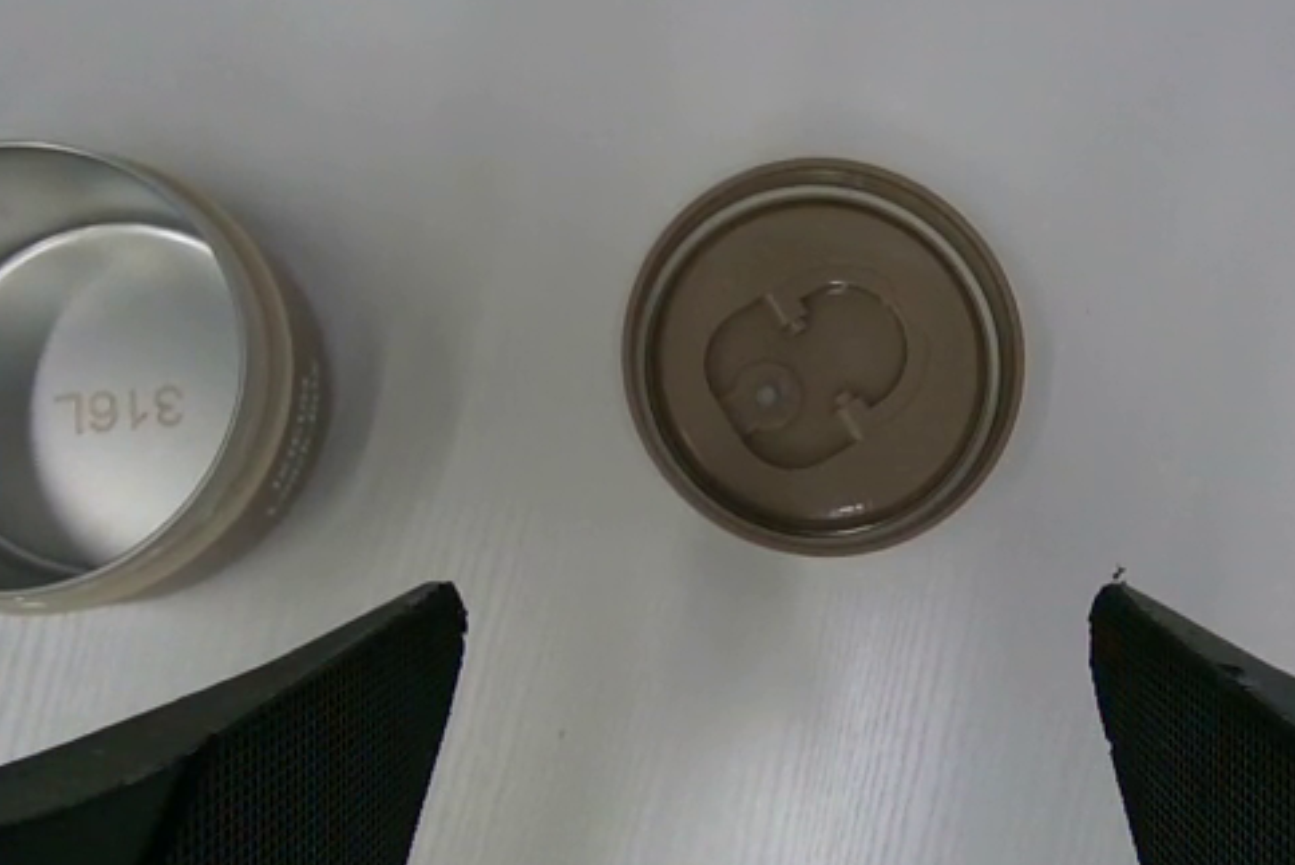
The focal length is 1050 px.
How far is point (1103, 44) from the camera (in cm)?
33.7
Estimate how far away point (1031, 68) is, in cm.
33.4
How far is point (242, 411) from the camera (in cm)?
25.2
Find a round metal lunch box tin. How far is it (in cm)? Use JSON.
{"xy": [132, 376], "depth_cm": 29.4}
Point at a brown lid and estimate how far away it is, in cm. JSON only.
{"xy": [822, 346], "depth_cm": 30.9}
